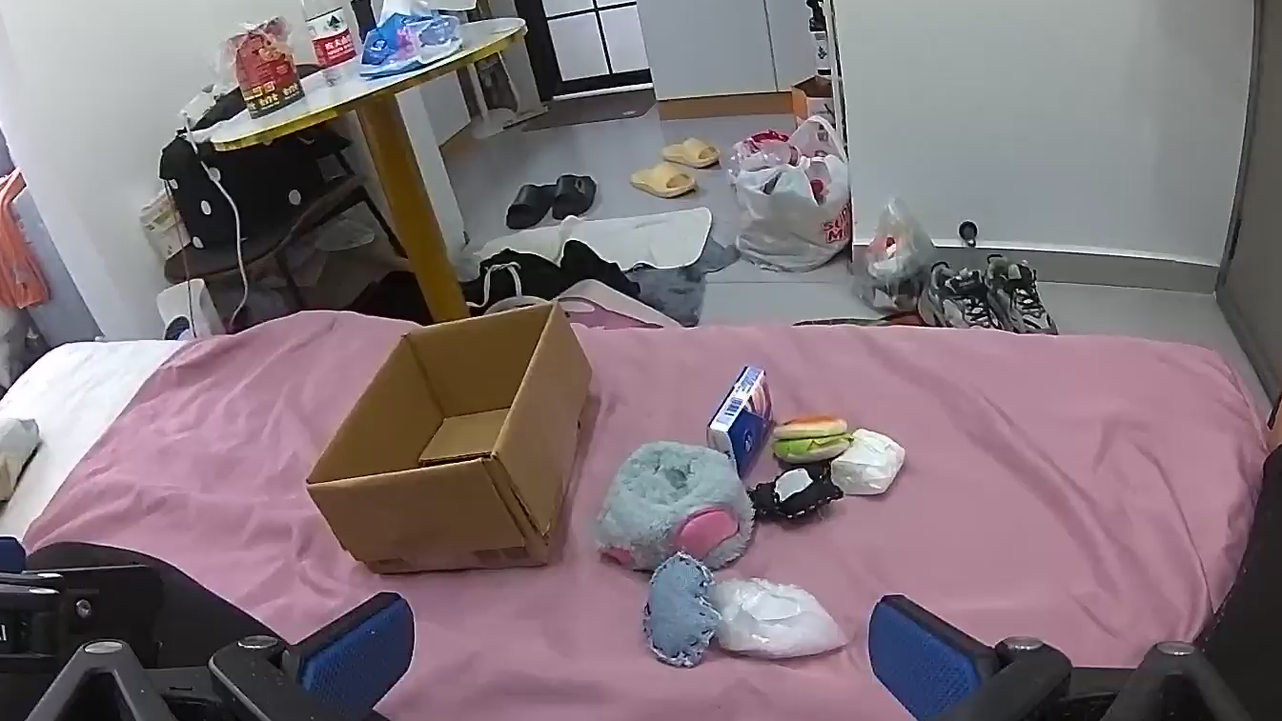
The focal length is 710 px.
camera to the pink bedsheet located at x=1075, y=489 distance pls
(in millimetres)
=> 416
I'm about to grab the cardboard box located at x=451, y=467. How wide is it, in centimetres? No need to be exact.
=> 19
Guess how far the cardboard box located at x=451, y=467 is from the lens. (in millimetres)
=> 416
